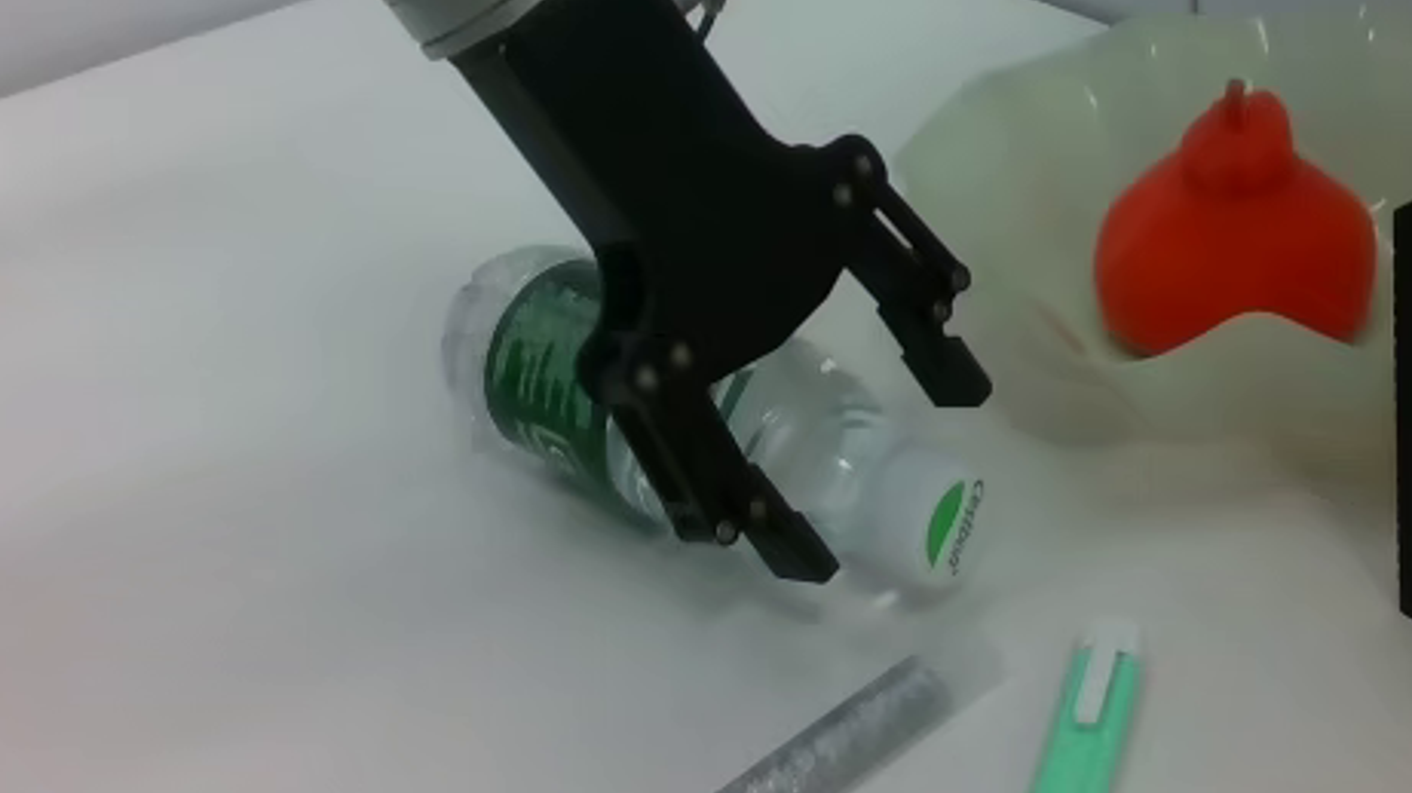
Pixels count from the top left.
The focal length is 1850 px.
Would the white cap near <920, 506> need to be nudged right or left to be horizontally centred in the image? Left
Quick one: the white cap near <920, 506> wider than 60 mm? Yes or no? No
